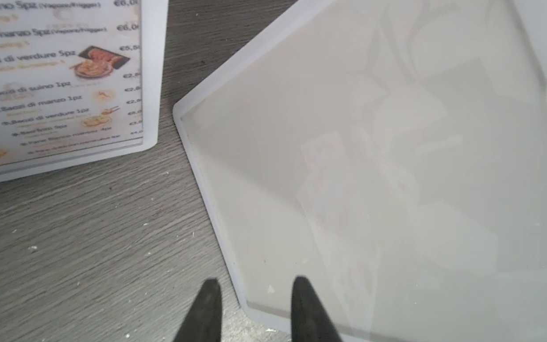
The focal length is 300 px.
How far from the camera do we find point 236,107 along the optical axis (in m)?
0.182

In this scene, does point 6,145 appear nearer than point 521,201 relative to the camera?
No

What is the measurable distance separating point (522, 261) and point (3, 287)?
0.855 ft

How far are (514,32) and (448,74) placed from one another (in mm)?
21

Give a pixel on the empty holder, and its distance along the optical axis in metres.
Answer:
(416,147), 0.124 metres

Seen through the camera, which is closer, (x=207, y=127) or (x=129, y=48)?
(x=129, y=48)

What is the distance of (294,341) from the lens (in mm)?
100

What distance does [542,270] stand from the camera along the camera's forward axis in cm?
11.0

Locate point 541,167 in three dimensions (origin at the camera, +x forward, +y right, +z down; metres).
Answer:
(0.100, 0.083, -0.002)

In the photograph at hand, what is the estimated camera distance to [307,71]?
144mm

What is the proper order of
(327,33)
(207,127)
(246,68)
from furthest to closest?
(207,127)
(246,68)
(327,33)

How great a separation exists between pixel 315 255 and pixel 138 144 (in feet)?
0.449

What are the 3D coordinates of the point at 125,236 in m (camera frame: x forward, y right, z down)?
(0.212, -0.106, 0.042)

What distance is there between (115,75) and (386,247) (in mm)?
149

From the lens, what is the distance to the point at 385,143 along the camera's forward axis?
13.1 cm

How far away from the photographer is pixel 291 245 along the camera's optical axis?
0.188 m

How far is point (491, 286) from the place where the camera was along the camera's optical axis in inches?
4.83

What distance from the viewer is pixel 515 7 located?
8.8 centimetres
